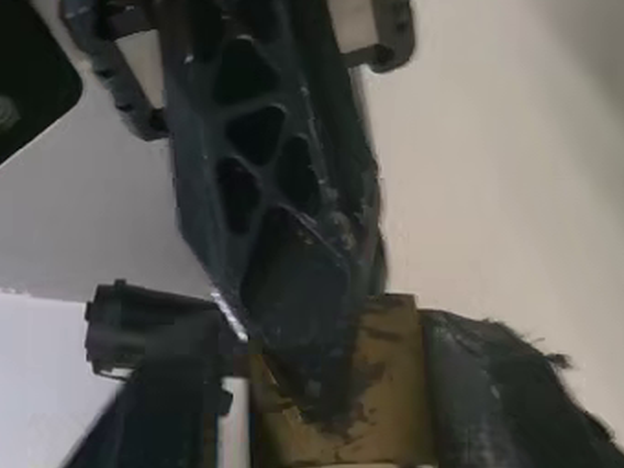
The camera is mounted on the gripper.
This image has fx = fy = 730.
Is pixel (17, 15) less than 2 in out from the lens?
no
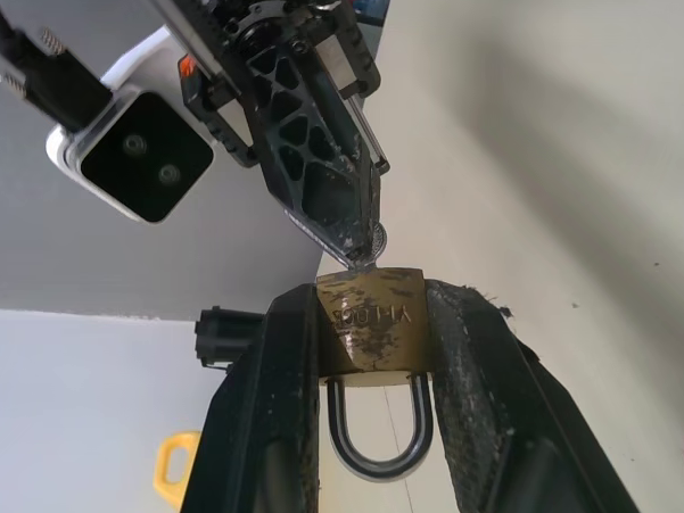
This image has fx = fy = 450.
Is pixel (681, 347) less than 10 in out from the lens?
yes
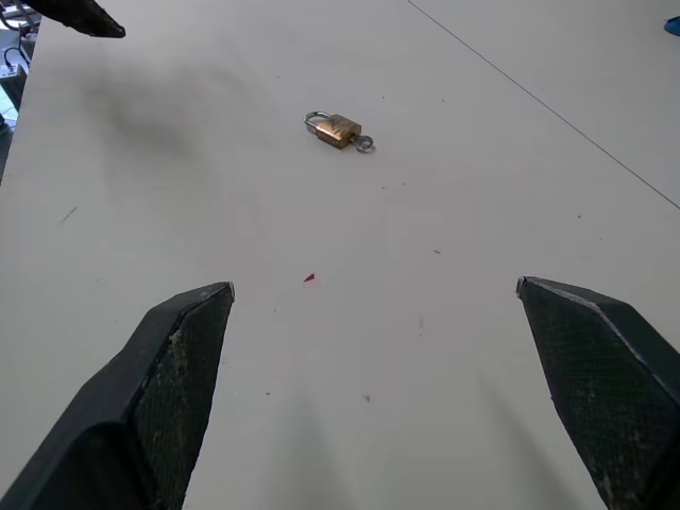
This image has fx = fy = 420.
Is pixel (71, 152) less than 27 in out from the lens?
yes
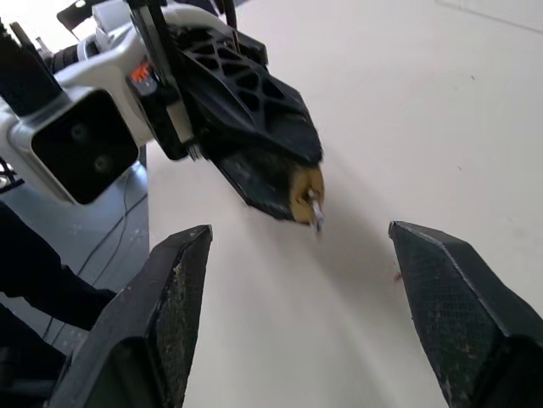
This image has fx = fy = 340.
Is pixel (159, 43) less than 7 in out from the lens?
yes
